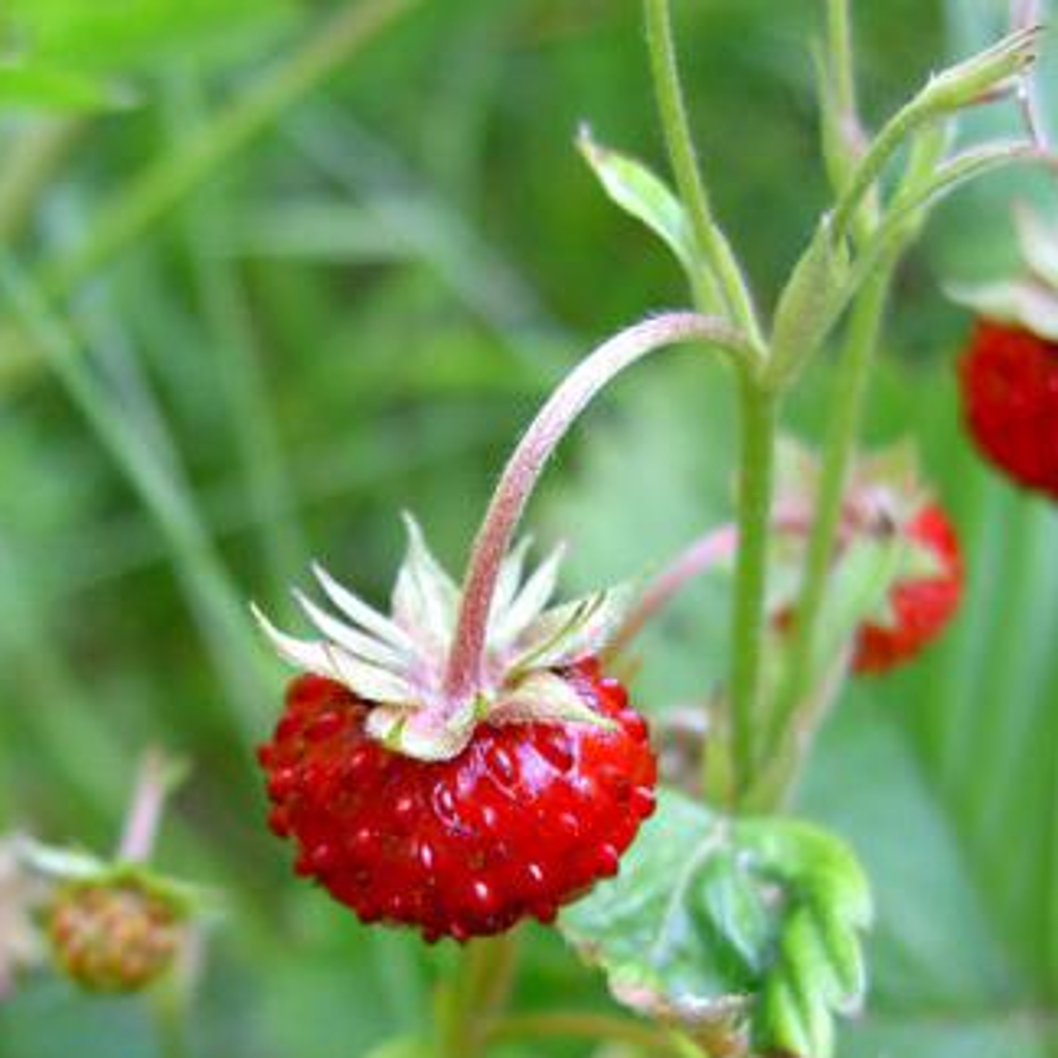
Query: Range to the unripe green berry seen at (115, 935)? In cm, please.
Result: 15 centimetres
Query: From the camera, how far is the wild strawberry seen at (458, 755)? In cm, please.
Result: 12 centimetres
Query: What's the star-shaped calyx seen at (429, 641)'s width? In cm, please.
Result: 1 centimetre
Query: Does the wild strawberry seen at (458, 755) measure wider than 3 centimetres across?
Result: no
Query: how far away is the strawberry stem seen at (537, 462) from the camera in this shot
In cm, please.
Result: 12 centimetres
